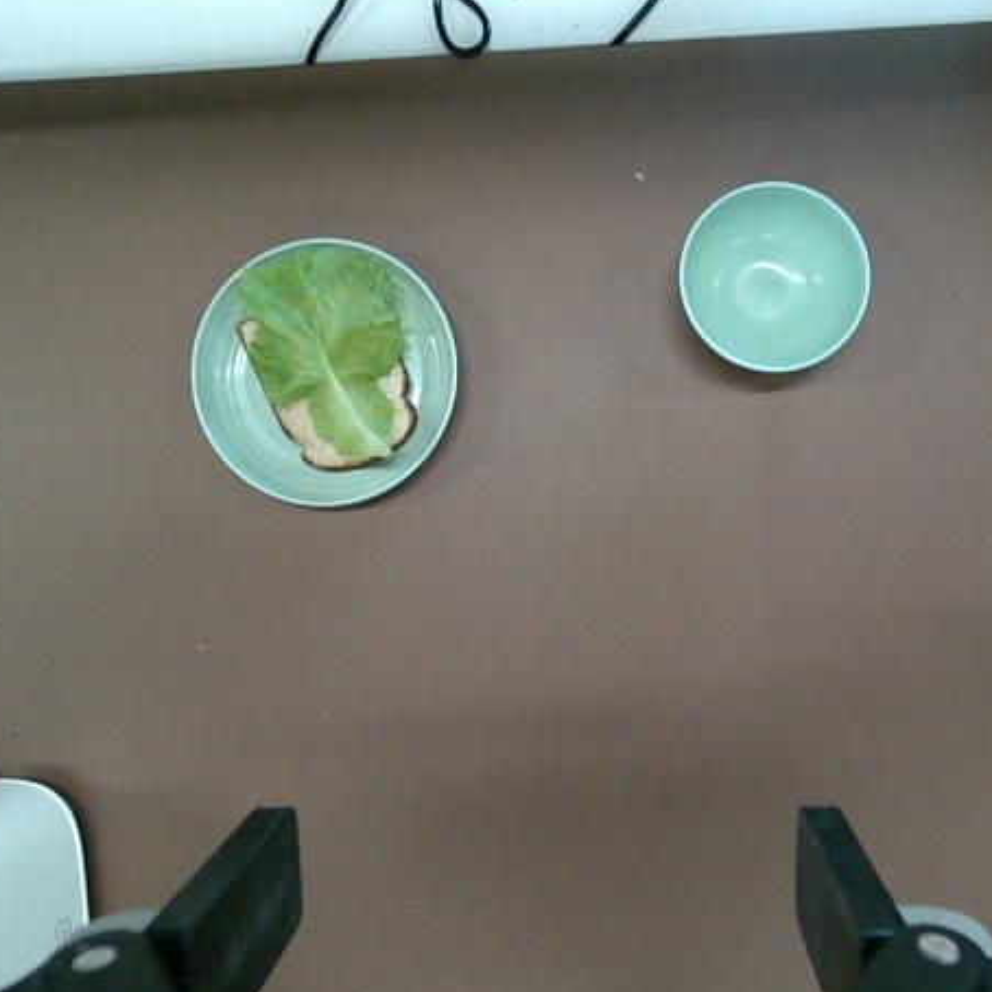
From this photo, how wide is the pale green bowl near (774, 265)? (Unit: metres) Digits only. 0.134
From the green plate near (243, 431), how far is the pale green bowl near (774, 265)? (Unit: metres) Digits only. 0.419
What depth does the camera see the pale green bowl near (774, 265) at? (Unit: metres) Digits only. 0.632
